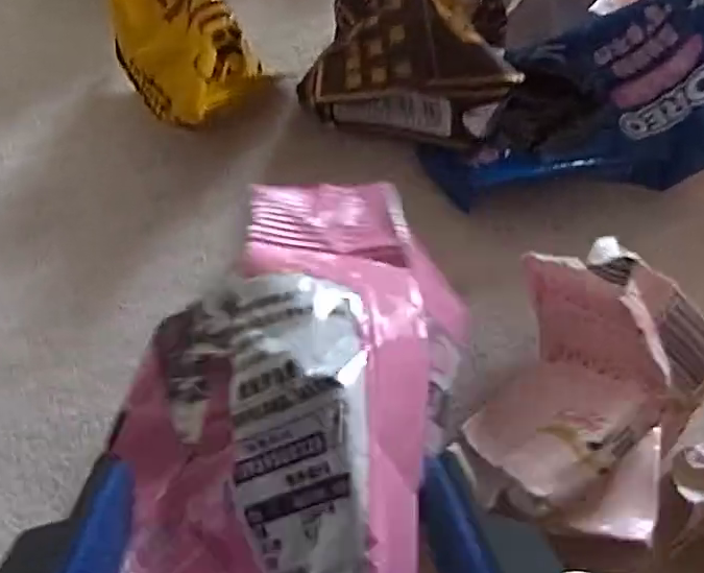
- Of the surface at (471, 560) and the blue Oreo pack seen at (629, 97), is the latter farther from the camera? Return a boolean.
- True
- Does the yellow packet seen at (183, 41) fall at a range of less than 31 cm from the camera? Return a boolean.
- True
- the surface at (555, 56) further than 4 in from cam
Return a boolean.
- True
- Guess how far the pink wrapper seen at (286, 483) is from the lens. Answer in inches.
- ~4 in
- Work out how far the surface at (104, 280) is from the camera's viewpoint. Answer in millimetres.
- ~165 mm
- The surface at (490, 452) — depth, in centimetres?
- ~14 cm
